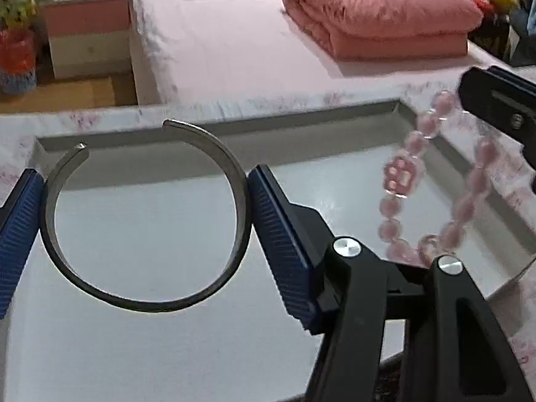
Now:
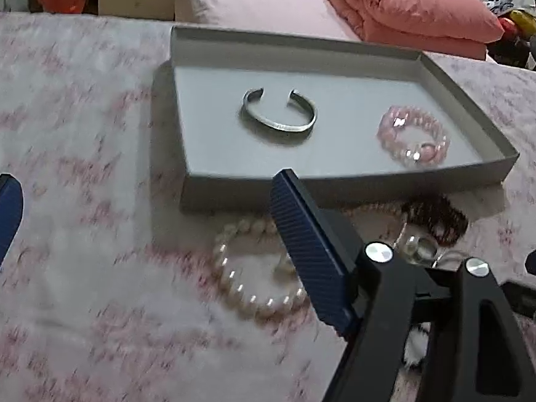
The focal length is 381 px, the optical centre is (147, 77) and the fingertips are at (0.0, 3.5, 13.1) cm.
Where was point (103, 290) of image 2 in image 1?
out of view
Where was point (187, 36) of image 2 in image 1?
[57, 147]
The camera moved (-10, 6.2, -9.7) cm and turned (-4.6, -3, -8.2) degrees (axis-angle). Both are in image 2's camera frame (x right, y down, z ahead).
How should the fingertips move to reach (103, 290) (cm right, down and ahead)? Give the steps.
Same point in image 1: out of view, so can't triangulate
Depth by eye ≈ 17.6 cm
Right of the camera ≈ -2.3 cm
Down from the camera ≈ 11.2 cm
From the fingertips = (right, down, depth) - fingertips = (-2.3, 11.2, 17.6) - (0.0, 3.5, 13.1) = (-2.3, 7.7, 4.5) cm
Would the fingertips close on that exact spot? no
